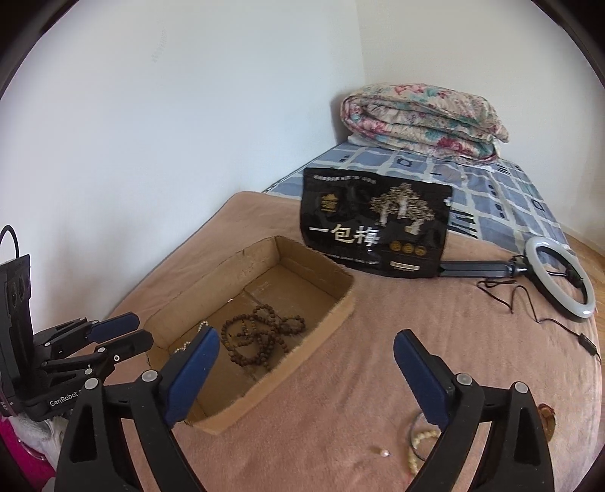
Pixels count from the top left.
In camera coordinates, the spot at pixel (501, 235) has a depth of 40.7 cm.
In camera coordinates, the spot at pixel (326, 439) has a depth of 19.3 cm.
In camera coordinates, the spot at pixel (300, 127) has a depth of 74.0 cm.
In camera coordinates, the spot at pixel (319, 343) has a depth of 27.4 cm.
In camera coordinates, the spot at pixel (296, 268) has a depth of 36.8 cm.
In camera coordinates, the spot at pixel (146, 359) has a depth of 28.1 cm.
